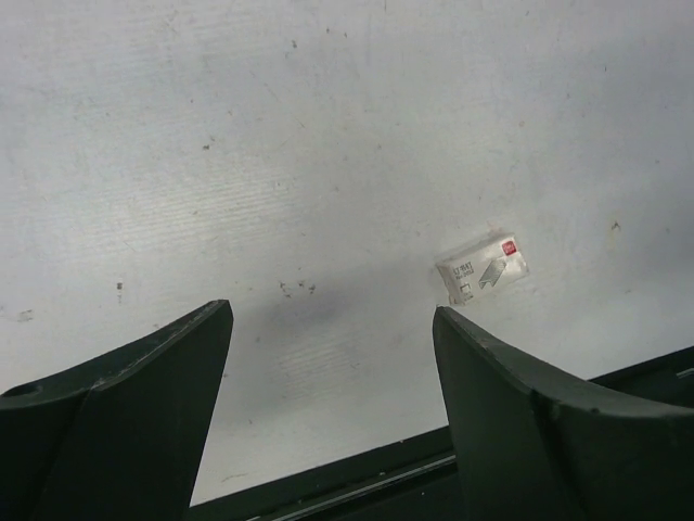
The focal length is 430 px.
<question>distance gripper fingertips→the small white staple box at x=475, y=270?</question>
<answer>15.3 cm</answer>
